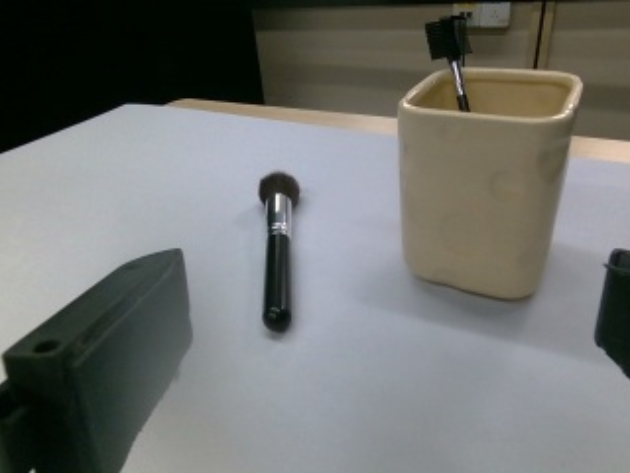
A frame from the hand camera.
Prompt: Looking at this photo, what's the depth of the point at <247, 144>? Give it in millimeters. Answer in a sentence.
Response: I'd say 488 mm.

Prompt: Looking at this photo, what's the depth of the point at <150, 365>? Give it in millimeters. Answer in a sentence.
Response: I'd say 76 mm.

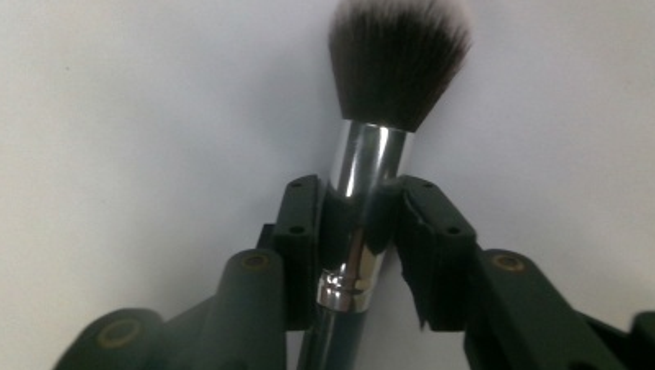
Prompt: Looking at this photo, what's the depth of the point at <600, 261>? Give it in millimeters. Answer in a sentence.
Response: I'd say 108 mm.

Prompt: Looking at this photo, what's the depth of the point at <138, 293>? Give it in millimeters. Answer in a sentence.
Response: I'd say 116 mm.

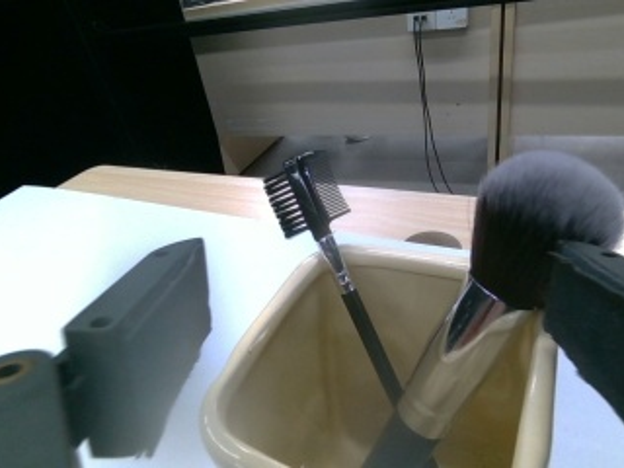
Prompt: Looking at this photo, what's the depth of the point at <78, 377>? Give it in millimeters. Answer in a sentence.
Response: I'd say 65 mm.

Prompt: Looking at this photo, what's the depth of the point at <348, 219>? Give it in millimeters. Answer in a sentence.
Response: I'd say 395 mm.

